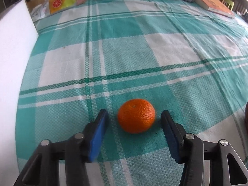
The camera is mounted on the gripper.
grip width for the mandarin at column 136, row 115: 3.4 cm
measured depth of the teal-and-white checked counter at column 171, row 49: 18.5 cm
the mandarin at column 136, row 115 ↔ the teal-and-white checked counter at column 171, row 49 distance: 13.1 cm
